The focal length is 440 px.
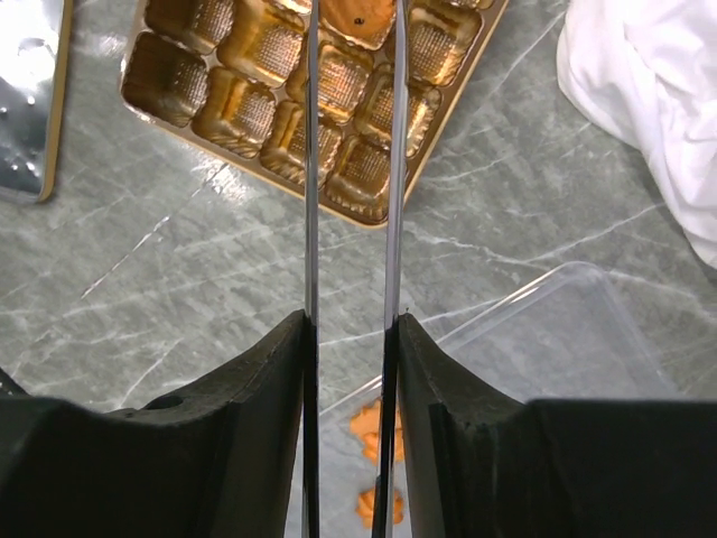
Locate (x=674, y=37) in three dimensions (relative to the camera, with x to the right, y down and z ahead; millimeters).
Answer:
(179, -133, 253)

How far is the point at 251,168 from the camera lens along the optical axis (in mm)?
261

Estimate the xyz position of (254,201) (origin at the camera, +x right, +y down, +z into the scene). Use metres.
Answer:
(-0.082, -0.048, 0.324)

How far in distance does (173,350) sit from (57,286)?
10.4 centimetres

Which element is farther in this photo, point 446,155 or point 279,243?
point 279,243

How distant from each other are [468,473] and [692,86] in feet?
1.034

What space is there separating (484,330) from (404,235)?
0.316ft

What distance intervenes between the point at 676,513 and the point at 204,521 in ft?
0.196

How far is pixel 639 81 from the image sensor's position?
26.3cm

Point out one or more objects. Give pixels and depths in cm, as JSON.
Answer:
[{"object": "square golden tin", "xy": [269, 112], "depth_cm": 29.1}]

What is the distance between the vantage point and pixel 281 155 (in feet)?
0.977

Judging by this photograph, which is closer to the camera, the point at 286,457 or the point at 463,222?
the point at 286,457

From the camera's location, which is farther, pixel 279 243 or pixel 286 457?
pixel 279 243

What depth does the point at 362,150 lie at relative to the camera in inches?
11.77

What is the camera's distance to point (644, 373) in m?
0.343

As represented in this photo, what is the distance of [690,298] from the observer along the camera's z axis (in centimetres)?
32.6

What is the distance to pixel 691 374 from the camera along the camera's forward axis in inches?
13.43

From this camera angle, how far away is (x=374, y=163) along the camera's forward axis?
0.301 meters
